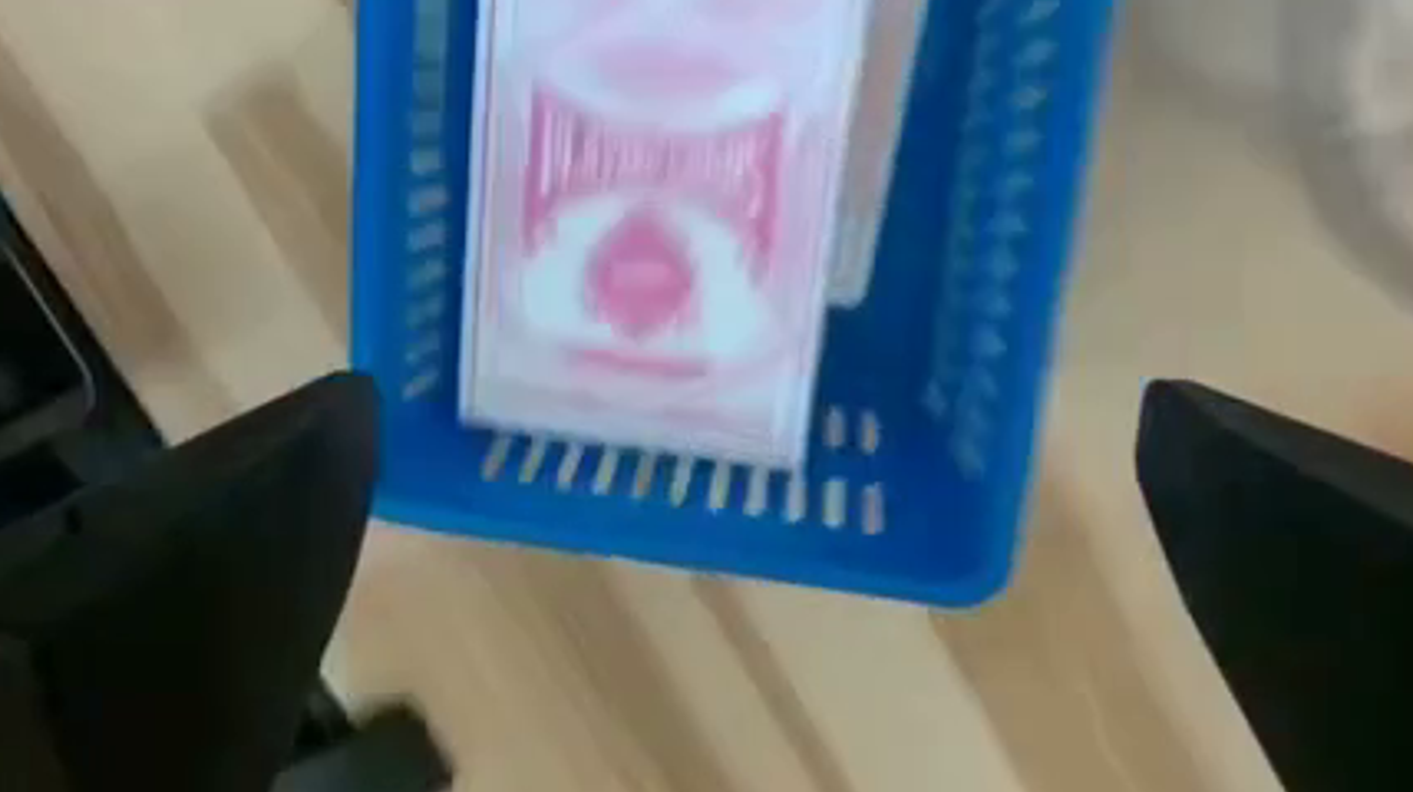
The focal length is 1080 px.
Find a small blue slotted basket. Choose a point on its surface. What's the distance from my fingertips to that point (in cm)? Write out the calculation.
Where the fingertips would meet: at (769, 424), depth ≈ 10.9 cm
Small blue slotted basket: at (1041, 133), depth ≈ 16.3 cm
Forward = object depth − fingertip depth = 16.3 − 10.9 = 5.4 cm
Right of the fingertips ≈ 4.7 cm
Down from the fingertips ≈ -3.5 cm
Total distance = √(forward² + right² + down²) = √(5.4² + 4.7² + (-3.5)²) = 8.0 cm
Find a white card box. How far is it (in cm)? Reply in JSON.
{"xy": [665, 216], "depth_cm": 18.5}
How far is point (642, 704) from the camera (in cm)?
25.4
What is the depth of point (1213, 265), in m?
0.215
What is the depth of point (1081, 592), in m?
0.234
